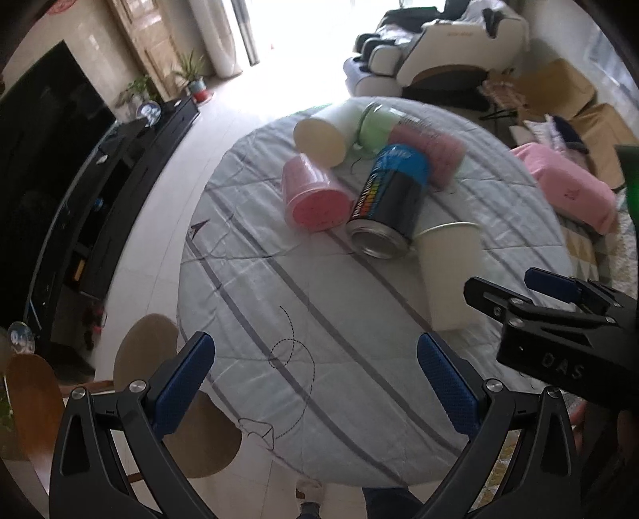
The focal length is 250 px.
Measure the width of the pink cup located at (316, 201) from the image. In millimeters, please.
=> Roughly 84mm
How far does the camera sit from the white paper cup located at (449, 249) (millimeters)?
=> Roughly 186mm
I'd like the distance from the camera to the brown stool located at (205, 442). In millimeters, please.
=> Roughly 391mm
